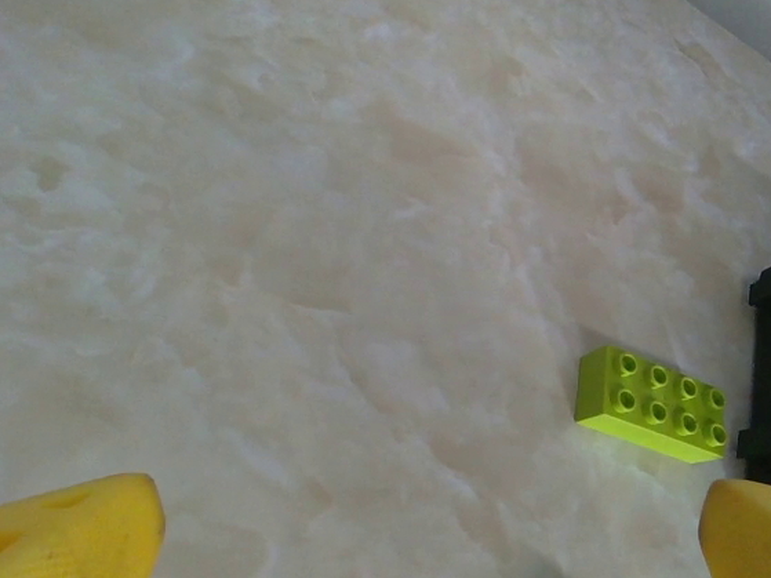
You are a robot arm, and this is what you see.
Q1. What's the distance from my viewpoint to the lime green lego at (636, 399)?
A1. Around 22cm

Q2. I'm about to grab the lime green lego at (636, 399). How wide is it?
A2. Around 4cm

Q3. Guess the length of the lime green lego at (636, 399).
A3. Around 7cm

